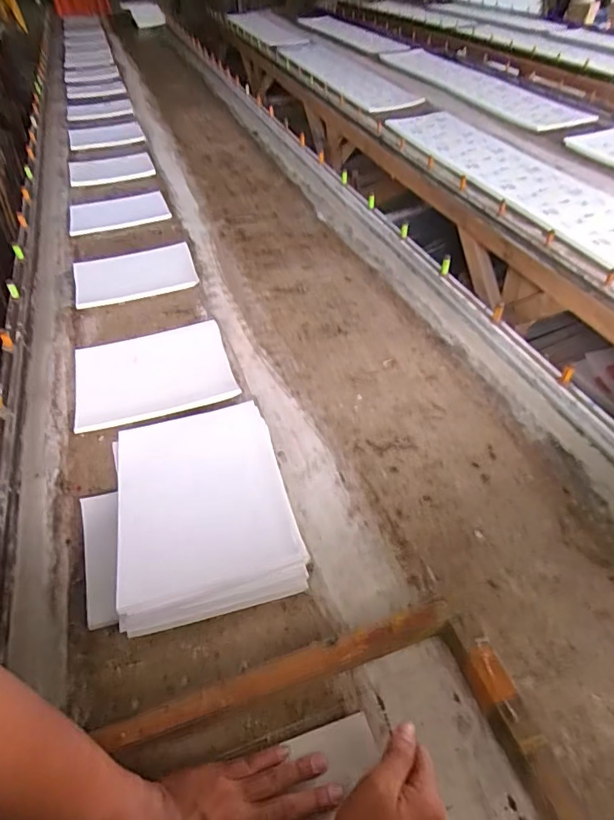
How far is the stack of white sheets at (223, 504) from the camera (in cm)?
68.3
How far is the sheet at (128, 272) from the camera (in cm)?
116.2
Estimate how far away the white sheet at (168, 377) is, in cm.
90.4
